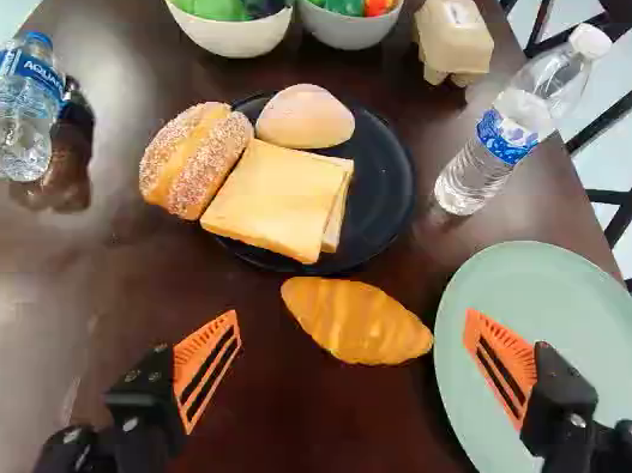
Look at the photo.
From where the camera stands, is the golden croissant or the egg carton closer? The golden croissant.
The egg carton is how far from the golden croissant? 0.406 meters.
